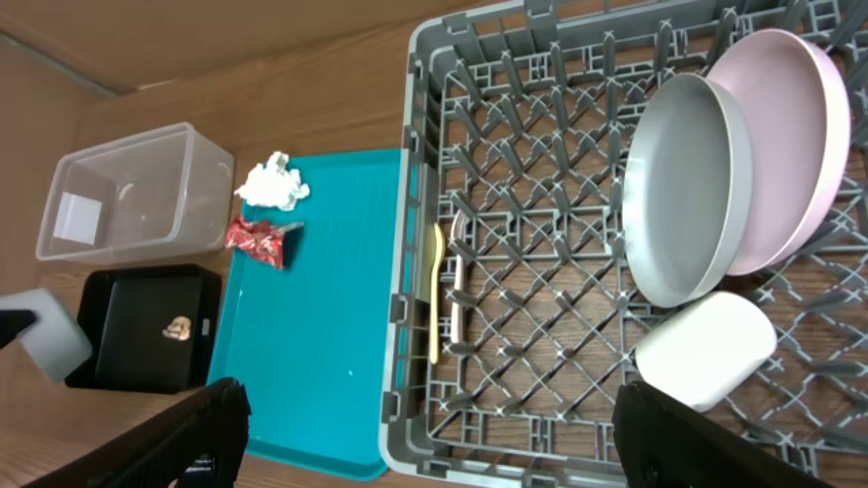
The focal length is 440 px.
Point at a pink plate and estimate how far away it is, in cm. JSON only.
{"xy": [776, 72], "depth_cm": 31.9}
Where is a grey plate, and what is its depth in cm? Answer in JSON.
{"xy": [688, 178], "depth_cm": 36.1}
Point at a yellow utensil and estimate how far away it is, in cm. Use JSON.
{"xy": [438, 231], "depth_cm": 51.1}
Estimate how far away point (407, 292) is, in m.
0.47
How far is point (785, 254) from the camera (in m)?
0.30
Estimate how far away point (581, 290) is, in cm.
45.4
